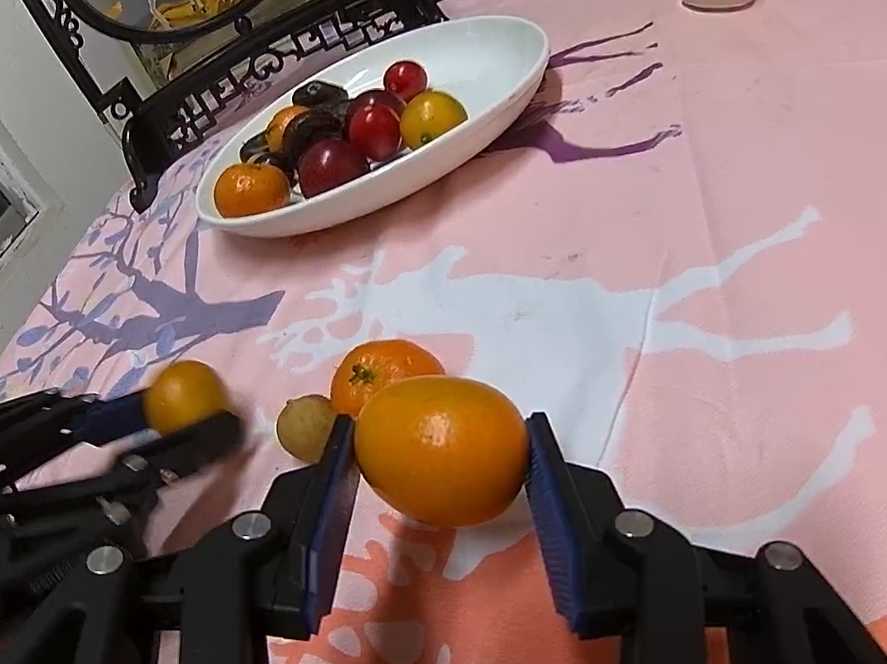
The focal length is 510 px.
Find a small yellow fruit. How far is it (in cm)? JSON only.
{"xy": [306, 422], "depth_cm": 16.3}
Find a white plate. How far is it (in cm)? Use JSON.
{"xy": [486, 61], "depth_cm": 34.4}
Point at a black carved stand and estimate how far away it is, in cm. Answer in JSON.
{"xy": [379, 2], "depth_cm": 48.1}
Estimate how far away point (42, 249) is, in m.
1.070
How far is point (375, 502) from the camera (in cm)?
15.6
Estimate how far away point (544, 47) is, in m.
0.267
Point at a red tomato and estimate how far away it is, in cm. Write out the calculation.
Location: (375, 130)
Edge pixels: (360, 149), (394, 111)
Size in the image = √((394 − 360)² + (149 − 111)²) = 51 px
True size ≈ 2.8 cm
Depth = focal length × true size / size in the image = 510 × 2.8 / 51 = 28.0 cm
